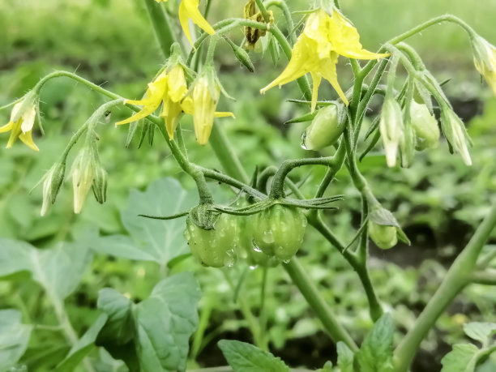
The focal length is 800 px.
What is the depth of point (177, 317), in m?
0.239
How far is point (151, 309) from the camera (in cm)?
24.4
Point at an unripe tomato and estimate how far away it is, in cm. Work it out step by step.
Location: (280, 231)
Endpoints: (268, 255), (291, 207)
Apparent size = √((291 − 268)² + (255 − 207)²) = 53 px
Real size ≈ 1.4 cm
Depth = focal length × real size ÷ apparent size = 800 × 1.4 ÷ 53 = 21.1 cm
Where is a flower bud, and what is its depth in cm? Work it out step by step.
Location: (391, 129)
Endpoints: (390, 96), (391, 166)
Apparent size = √((391 − 390)² + (166 − 96)²) = 70 px
Real size ≈ 1.6 cm
Depth = focal length × real size ÷ apparent size = 800 × 1.6 ÷ 70 = 18.3 cm
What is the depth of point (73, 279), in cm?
31.1
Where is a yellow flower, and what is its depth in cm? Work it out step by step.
Location: (323, 51)
Endpoints: (260, 91), (351, 25)
Apparent size = √((351 − 260)² + (91 − 25)²) = 112 px
Real size ≈ 2.7 cm
Depth = focal length × real size ÷ apparent size = 800 × 2.7 ÷ 112 = 19.3 cm
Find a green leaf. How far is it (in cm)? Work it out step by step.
Location: (151, 229)
Endpoints: (120, 256), (186, 190)
Apparent size = √((186 − 120)² + (256 − 190)²) = 93 px
Real size ≈ 3.5 cm
Depth = focal length × real size ÷ apparent size = 800 × 3.5 ÷ 93 = 30.1 cm
